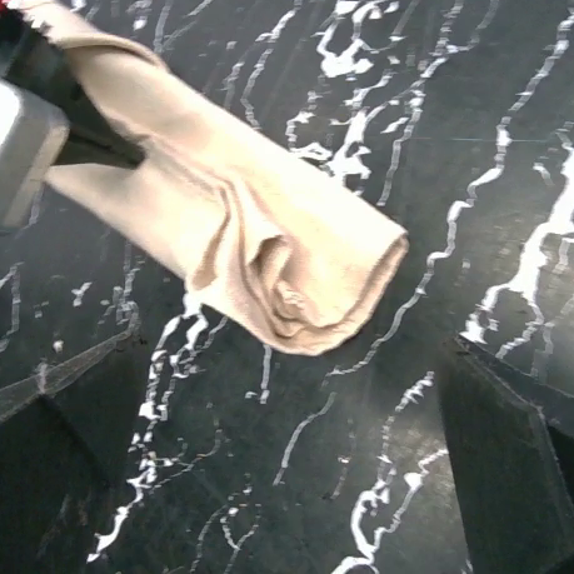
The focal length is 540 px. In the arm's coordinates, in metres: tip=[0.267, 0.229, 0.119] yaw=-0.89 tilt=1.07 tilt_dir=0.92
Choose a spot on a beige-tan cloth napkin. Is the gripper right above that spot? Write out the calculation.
Beige-tan cloth napkin: at (280, 248)
Going straight down, the gripper lands at: (388, 350)
Error right in the image ≈ -0.036 m
Error up in the image ≈ 0.043 m
Image right, in the arm's axes = (cos(yaw), sin(yaw)) = (cos(-0.89), sin(-0.89)) = (0.629, -0.777)
Image up, in the arm's axes = (-sin(yaw), cos(yaw)) = (0.777, 0.629)
Move = error right × image right + error up × image up = -0.036 × (0.629, -0.777) + 0.043 × (0.777, 0.629) = (0.011, 0.055) m
New position = tip + move = (0.267, 0.229) + (0.011, 0.055) = (0.278, 0.284) m
Distance to move = √(0.011² + 0.055²) = 0.056 m
Lined up (within 0.02 m)? 0.056 ≥ 0.02, so no
